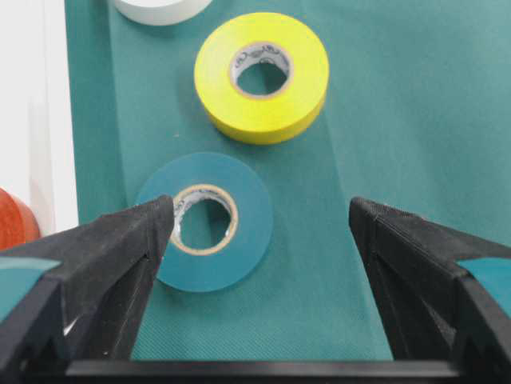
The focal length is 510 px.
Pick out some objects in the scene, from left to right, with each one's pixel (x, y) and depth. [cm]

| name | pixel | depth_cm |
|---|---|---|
| white box | [37, 156] | 29.4 |
| blue tape roll | [189, 178] | 26.5 |
| yellow tape roll | [244, 41] | 28.7 |

